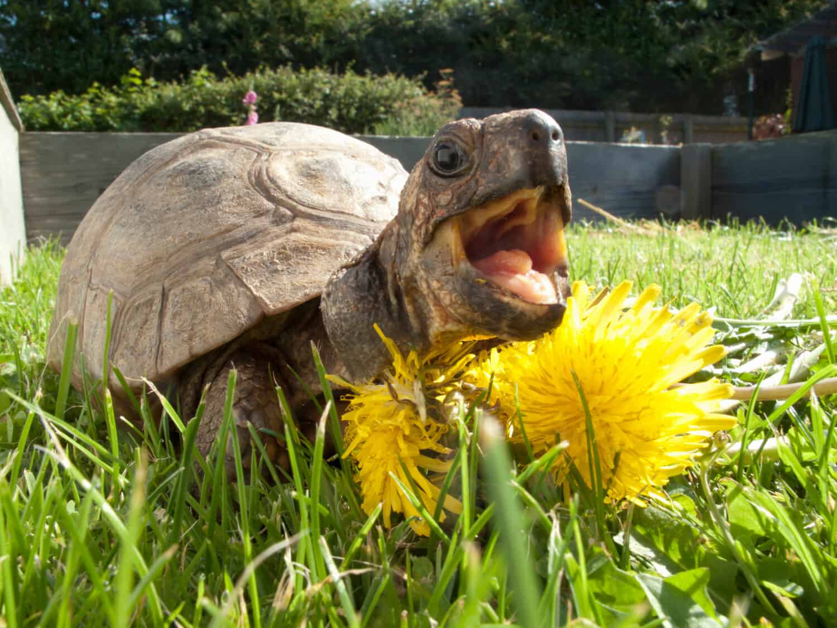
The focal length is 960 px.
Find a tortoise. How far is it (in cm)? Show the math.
Location: (311, 260)
Opposite edges: (56, 311), (567, 206)
Size in the image = √((567 - 56)² + (311 - 206)²) = 522 px
True size ≈ 13.0 cm
Depth = focal length × true size / size in the image = 960 × 13.0 / 522 = 23.9 cm
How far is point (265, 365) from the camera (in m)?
0.244
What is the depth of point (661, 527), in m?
0.177
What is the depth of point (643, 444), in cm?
17.3
